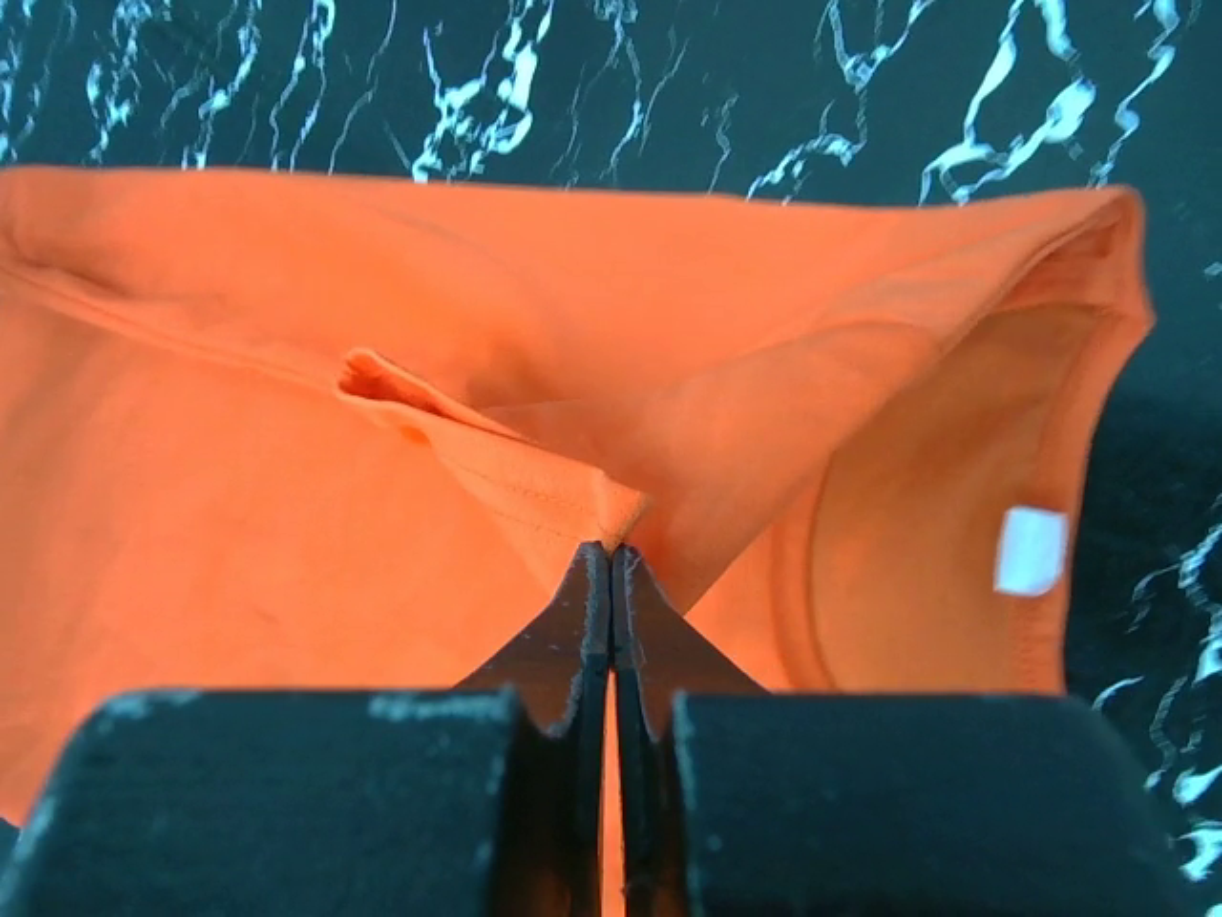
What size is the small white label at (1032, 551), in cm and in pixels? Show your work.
Physical size ≈ 2.6 cm
Edges: (1026, 595), (1038, 509)
Size in the image = √((1038 - 1026)² + (595 - 509)²) = 87 px
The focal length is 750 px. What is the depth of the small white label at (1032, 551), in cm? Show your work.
Distance from the camera = focal length × physical size / size in the image = 750 × 2.6 / 87 = 22.4 cm
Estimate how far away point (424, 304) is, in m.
0.321
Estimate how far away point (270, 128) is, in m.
0.389
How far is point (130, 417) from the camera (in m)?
0.387
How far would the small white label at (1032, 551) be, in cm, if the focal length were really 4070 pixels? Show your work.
Distance from the camera = focal length × physical size / size in the image = 4070 × 2.6 / 87 = 121.6 cm
